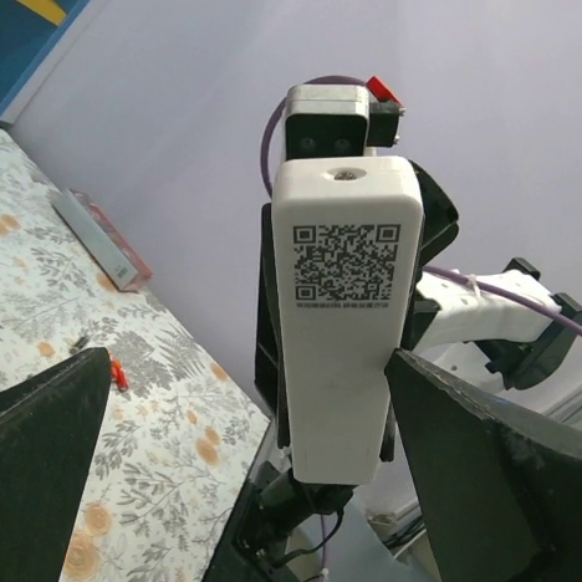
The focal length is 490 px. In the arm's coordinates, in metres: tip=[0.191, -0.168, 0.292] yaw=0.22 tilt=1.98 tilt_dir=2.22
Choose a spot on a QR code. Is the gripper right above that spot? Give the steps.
QR code: at (346, 264)
Where the gripper would land: below the image
Offset right in the image ≈ -0.007 m
Offset up in the image ≈ -0.024 m, ignoring height (the point only appears above the landing spot because of the viewpoint)
Image right, in the arm's axes = (cos(yaw), sin(yaw)) = (cos(0.22), sin(0.22)) = (0.976, 0.218)
Image up, in the arm's axes = (-sin(yaw), cos(yaw)) = (-0.218, 0.976)
Move = offset right · image right + offset up · image up = -0.007 · (0.976, 0.218) + (-0.024) · (-0.218, 0.976) = (-0.002, -0.025) m
Goal = tip + move = (0.191, -0.168) + (-0.002, -0.025) = (0.189, -0.193) m
Distance to move = √((-0.002)² + (-0.025)²) = 0.025 m
Lined up (within 0.02 m)? 0.025 ≥ 0.02, so no
